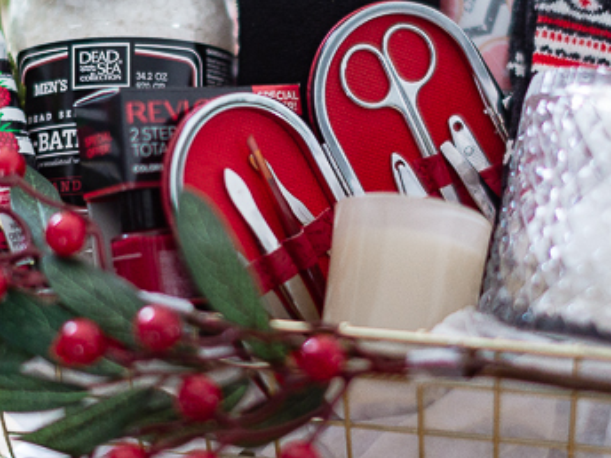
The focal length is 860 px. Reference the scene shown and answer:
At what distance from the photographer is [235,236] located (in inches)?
18.0

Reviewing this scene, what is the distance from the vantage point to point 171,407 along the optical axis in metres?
0.34

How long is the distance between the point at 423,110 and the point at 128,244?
204mm

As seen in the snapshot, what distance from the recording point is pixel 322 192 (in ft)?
1.62

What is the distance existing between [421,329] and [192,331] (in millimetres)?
110

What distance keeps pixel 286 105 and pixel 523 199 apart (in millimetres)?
151

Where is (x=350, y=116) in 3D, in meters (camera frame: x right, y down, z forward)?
(0.03, -0.07, 0.52)

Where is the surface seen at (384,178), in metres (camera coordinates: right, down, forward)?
(0.05, -0.03, 0.52)

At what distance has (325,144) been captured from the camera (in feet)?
1.65

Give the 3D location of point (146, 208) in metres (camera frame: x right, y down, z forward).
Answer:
(-0.08, -0.01, 0.46)

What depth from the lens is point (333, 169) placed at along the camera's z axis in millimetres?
493

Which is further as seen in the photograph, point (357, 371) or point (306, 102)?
point (306, 102)

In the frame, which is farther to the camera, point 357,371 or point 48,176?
point 48,176

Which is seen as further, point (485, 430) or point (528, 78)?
point (528, 78)

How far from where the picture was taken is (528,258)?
1.36 ft

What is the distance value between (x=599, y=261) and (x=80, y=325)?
8.9 inches

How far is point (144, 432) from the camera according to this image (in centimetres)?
32

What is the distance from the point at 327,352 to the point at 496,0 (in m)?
0.39

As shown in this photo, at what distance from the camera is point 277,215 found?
48 centimetres

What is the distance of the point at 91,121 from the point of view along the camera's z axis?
469 millimetres

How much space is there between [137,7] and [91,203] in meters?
0.13

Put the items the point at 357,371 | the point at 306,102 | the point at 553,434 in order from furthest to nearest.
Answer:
the point at 306,102
the point at 553,434
the point at 357,371

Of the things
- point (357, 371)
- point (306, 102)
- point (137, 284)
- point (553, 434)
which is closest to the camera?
point (357, 371)
